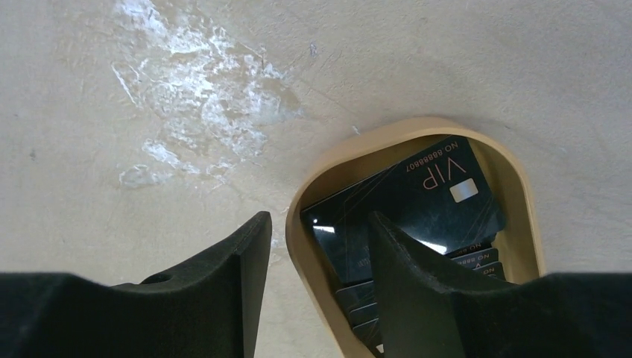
[request] Please report the distance between the lens and the spot at (569, 210).
[reply] Maybe 0.172 m.
[request] Could you estimate how far the spot at (146, 107) is from the camera?
[reply] Looks like 0.170 m.
[request] The spot at (215, 31) and the spot at (216, 218): which one is nearer to the camera?
[reply] That would be the spot at (215, 31).
[request] Checking: how far is the spot at (525, 110) from my camera right now?
[reply] 0.156 m from the camera.
[request] Between the spot at (525, 110) and the spot at (215, 31), how far is it?
[reply] Close to 0.155 m.
